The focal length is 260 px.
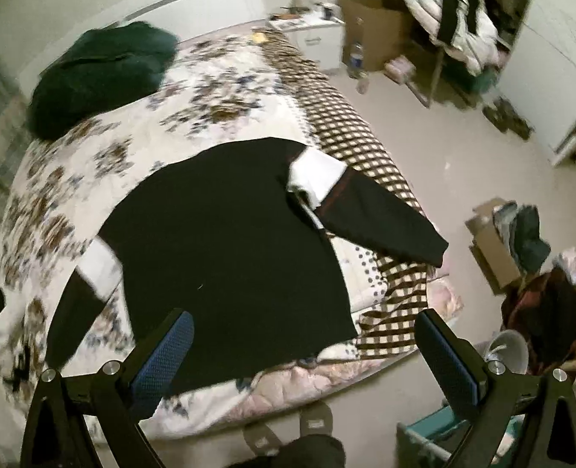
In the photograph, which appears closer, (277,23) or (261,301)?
(261,301)

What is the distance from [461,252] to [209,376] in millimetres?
1113

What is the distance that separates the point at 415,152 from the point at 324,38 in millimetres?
905

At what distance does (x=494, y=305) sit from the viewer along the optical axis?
0.881 m

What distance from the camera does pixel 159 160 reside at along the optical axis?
697mm

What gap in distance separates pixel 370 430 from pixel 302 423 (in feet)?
0.838

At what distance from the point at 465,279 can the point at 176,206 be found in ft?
3.720

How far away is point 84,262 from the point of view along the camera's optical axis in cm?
57.4

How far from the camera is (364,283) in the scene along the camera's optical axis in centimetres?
52.6

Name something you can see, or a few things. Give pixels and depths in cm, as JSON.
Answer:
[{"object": "black sweater", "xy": [228, 235], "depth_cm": 57.7}]

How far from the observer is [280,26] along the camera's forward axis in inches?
46.82

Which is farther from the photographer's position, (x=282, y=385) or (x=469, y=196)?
(x=469, y=196)

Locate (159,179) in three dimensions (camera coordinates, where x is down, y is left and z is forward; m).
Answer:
(-0.147, 0.353, 0.655)

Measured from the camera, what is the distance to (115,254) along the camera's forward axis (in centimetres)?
58.5

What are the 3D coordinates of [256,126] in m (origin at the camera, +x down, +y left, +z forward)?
(-0.308, 0.092, 0.715)

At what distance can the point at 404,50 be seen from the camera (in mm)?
1420

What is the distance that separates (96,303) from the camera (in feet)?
1.766

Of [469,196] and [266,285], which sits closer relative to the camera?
[266,285]
